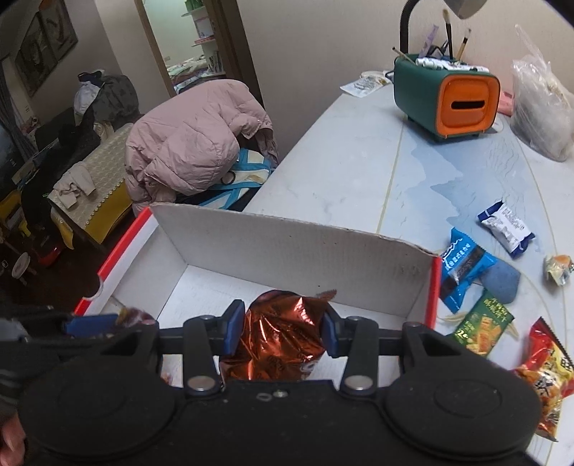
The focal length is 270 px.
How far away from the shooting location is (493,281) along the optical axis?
0.780 ft

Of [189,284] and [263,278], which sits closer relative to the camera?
[263,278]

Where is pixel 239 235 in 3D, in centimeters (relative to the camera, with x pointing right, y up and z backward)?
(-3.8, 0.8, -24.1)

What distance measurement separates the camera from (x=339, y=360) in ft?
0.752

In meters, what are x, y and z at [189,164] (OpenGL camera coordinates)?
(-0.281, 0.242, -0.751)

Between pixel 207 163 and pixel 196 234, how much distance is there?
55.3cm

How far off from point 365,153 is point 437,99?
0.536 feet

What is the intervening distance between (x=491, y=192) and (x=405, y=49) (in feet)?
1.710

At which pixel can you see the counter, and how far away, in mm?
[344,158], 422 mm

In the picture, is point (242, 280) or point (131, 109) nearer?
point (242, 280)

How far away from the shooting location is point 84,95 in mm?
1194

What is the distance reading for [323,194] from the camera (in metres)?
0.375

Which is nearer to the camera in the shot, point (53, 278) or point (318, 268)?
point (318, 268)

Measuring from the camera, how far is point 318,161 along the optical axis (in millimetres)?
430

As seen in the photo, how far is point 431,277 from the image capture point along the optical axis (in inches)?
6.22

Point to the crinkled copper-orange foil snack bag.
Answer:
(278, 341)

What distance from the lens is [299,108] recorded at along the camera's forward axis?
3.442 feet

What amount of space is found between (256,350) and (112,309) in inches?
7.52

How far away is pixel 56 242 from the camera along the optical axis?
1.558 m
